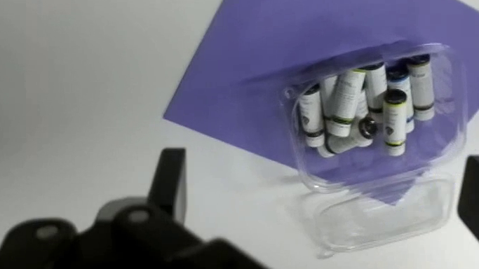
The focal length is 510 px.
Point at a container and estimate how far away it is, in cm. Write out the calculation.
Position in the image: (376, 199)
Opposite edges: (294, 157), (466, 138)
Apparent span = sqrt((466 - 294)^2 + (157 - 138)^2) = 173 px
Actual span ≈ 20.6 cm
Distance from the camera = focal length * actual span / apparent span = 510 * 20.6 / 173 = 60.7 cm
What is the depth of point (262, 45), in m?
0.54
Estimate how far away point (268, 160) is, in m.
0.62
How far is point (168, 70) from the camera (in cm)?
54.9
